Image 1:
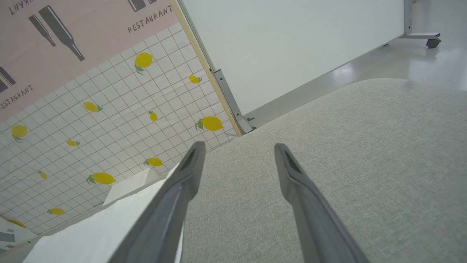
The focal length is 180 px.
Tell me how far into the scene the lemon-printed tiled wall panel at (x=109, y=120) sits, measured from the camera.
73.4 cm
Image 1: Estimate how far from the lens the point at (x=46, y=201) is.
84.4 cm
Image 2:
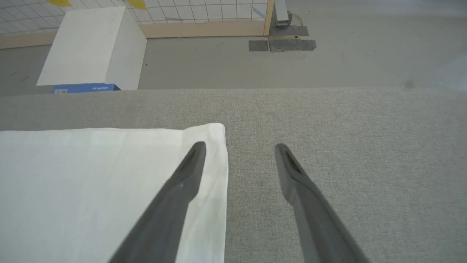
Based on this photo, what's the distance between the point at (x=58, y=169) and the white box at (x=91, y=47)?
49.0 cm
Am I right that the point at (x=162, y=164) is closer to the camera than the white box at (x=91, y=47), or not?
yes
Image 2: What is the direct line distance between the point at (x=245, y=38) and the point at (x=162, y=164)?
63.6 cm
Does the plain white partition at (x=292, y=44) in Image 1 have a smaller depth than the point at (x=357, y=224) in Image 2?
no
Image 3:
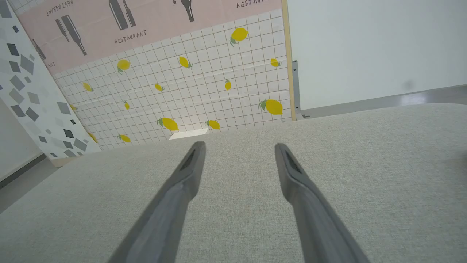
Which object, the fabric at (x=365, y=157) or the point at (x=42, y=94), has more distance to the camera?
the point at (x=42, y=94)
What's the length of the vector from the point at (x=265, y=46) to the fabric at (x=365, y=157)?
65.5 cm
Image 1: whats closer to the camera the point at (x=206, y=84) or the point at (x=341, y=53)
the point at (x=206, y=84)
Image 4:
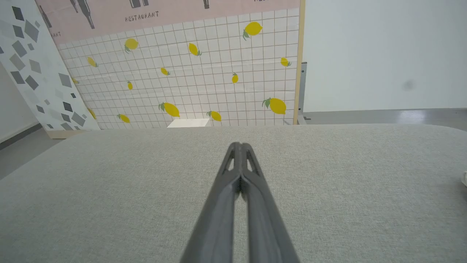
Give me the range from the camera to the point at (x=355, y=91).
97.8 cm
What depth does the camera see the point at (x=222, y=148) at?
35.8 cm
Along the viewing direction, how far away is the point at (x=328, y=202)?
22.3 cm
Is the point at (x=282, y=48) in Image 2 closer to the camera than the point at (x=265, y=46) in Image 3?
yes
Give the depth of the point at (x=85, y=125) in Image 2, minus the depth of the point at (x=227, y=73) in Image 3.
-63.6 cm
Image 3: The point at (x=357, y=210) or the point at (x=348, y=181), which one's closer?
the point at (x=357, y=210)
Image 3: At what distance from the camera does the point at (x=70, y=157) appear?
127.7 cm
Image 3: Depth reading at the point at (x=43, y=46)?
88.0 cm
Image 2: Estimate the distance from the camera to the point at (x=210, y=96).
22.0 cm
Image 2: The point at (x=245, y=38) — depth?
67.4 cm
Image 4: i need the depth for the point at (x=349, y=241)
18.0 cm
